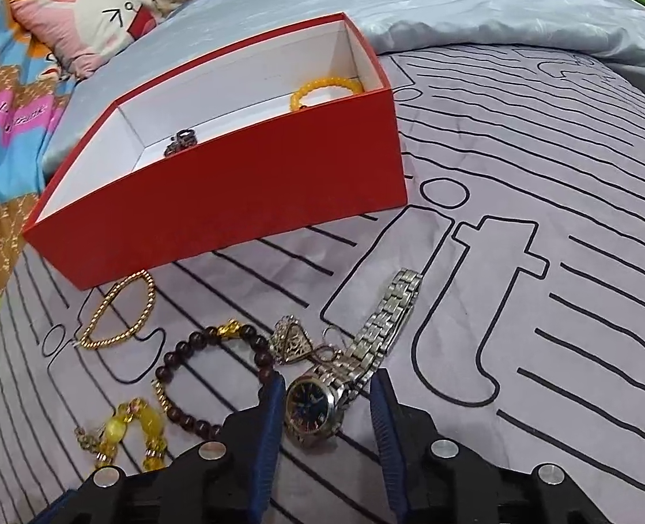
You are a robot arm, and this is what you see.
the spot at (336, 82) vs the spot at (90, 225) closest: the spot at (90, 225)
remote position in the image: remote not visible
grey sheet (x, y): (585, 310)
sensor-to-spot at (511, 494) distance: 59 mm
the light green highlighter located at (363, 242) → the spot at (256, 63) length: no light green highlighter visible
